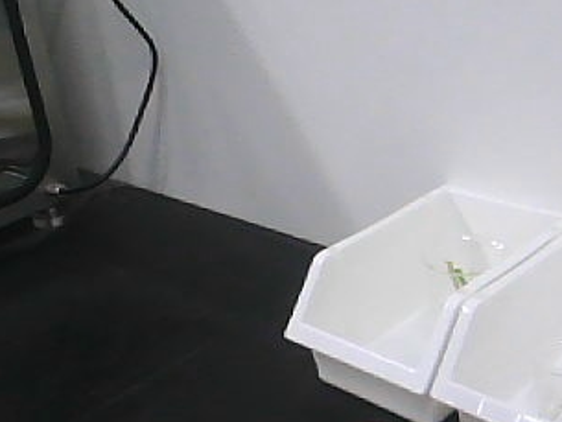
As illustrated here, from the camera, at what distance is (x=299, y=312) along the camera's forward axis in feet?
2.578

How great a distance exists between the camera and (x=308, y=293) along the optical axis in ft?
2.581

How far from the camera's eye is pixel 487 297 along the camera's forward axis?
0.685 metres

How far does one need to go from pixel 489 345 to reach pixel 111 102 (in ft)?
2.501

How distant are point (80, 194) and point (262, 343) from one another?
1.534ft

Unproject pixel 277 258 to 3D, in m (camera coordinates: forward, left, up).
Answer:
(1.059, 0.004, -0.056)

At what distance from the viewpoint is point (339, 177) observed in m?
1.015

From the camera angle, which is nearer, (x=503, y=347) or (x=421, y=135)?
(x=503, y=347)

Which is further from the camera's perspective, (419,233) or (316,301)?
(419,233)

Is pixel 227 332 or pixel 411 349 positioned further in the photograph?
pixel 227 332

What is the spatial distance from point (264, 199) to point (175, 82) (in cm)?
18.7

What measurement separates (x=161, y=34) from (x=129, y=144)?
6.45 inches

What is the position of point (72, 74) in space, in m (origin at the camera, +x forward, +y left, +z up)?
(1.342, 0.290, 0.191)

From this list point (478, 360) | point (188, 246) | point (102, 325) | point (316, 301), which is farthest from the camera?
point (188, 246)

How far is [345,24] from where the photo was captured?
92.7 cm

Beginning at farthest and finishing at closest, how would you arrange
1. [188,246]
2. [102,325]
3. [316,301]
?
[188,246], [102,325], [316,301]

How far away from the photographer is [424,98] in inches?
34.80

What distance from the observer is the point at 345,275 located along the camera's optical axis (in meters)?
0.806

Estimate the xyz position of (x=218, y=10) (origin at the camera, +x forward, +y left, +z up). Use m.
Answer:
(1.062, 0.069, 0.227)

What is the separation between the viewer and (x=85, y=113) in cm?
135.6

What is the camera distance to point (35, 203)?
1191 mm

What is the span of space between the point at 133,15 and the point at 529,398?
0.717 meters

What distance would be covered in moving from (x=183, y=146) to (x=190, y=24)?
0.173 m
